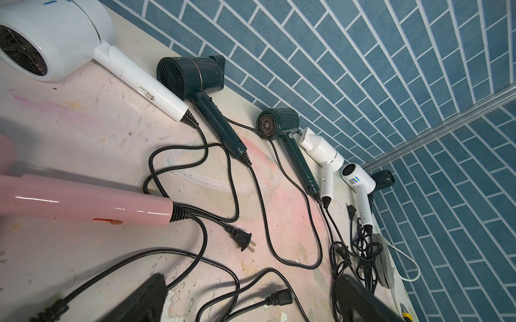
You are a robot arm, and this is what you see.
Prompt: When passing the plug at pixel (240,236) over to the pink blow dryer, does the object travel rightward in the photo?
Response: no

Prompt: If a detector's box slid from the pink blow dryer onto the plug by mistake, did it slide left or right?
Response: right

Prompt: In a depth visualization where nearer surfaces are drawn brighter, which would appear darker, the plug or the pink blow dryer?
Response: the plug

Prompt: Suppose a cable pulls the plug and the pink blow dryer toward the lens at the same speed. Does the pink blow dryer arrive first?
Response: yes

